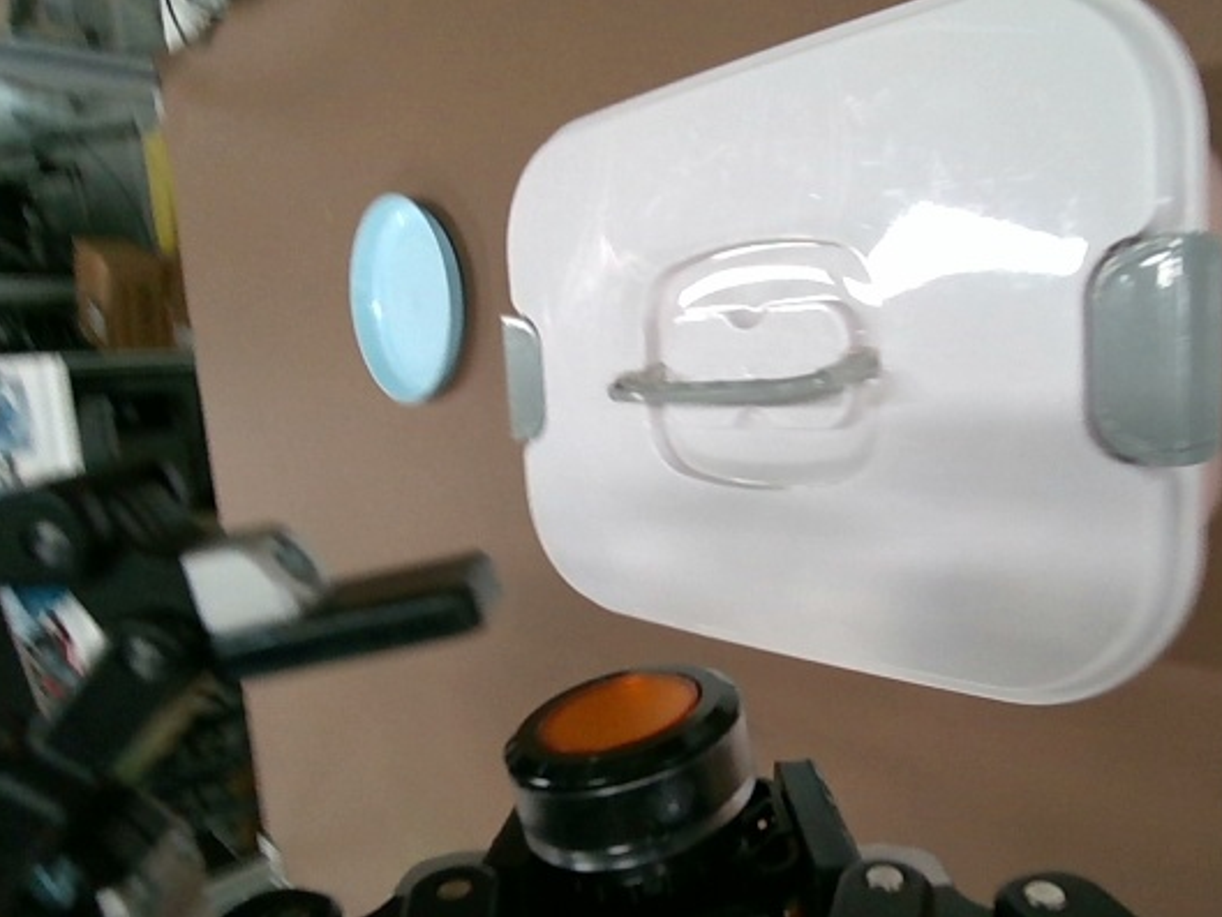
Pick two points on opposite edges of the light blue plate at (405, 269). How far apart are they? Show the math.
Real span ~ 18.4 cm
Edges: (407, 199), (407, 403)
Span in pixels = 403 - 199 = 204 px
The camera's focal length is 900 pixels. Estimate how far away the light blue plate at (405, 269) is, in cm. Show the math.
Depth = focal length * real span / span in pixels = 900 * 18.4 / 204 = 81.2 cm
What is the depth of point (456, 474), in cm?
82.6
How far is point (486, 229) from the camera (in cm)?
73.7
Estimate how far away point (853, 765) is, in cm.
55.4
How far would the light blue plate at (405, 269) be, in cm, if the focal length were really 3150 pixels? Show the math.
Depth = focal length * real span / span in pixels = 3150 * 18.4 / 204 = 284.1 cm
